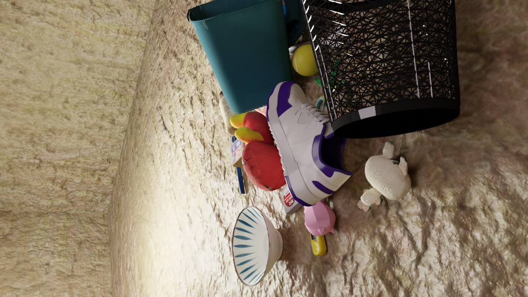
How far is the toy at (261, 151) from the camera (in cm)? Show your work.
Opposite edges: (247, 111), (271, 191)
True span across the view: about 19.1 cm
Apparent span = sqrt((271 - 247)^2 + (191 - 111)^2) = 84 px
Focal length: about 380 px
Depth = focal length * true span / apparent span = 380 * 19.1 / 84 = 86.4 cm
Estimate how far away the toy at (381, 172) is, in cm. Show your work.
Opposite edges: (389, 141), (364, 210)
True span across the view: about 11.5 cm
Apparent span = sqrt((389 - 364)^2 + (210 - 141)^2) = 73 px
Depth = focal length * true span / apparent span = 380 * 11.5 / 73 = 59.9 cm
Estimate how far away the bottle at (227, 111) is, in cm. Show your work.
Opposite edges: (221, 91), (233, 135)
True span across the view: about 13.6 cm
Apparent span = sqrt((233 - 221)^2 + (135 - 91)^2) = 46 px
Depth = focal length * true span / apparent span = 380 * 13.6 / 46 = 112.3 cm
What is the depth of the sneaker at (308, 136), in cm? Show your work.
Opposite edges: (284, 81), (320, 200)
True span across the view: about 21.4 cm
Apparent span = sqrt((320 - 284)^2 + (200 - 81)^2) = 124 px
Depth = focal length * true span / apparent span = 380 * 21.4 / 124 = 65.6 cm
